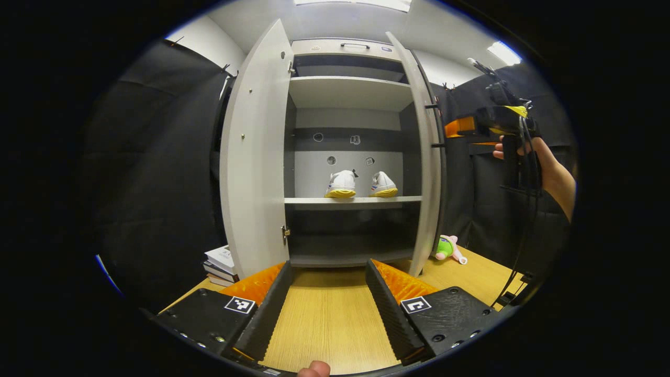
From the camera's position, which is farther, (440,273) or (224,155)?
(440,273)

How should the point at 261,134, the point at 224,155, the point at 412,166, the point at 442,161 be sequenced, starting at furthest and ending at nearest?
the point at 412,166 → the point at 442,161 → the point at 261,134 → the point at 224,155

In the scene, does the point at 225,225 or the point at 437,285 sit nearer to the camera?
the point at 225,225

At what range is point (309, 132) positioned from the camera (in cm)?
70.1

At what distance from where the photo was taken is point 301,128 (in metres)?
0.693

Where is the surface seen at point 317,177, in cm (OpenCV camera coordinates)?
(-7.2, -7.1, 75.3)

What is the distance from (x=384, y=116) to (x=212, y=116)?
1.035 m

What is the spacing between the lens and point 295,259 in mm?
530

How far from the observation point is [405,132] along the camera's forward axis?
0.671 meters

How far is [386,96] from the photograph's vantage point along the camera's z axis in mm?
540

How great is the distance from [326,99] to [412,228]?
712mm

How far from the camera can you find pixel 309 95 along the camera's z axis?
0.564m

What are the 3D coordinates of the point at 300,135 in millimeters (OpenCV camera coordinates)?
(-150, -282, 700)

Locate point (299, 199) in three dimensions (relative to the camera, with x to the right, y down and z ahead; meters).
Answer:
(-0.099, 0.028, 0.468)

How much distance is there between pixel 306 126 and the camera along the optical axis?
693mm

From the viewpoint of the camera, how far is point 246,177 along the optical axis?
0.249 metres

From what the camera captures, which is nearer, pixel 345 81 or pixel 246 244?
pixel 246 244

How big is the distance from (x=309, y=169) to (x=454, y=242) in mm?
794

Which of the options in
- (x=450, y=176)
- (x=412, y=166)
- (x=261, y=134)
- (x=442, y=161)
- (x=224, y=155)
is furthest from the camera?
(x=450, y=176)

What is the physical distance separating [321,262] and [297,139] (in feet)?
1.900

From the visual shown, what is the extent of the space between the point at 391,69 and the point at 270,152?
2.045ft

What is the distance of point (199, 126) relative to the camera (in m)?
0.666

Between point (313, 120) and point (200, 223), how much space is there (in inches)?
35.00
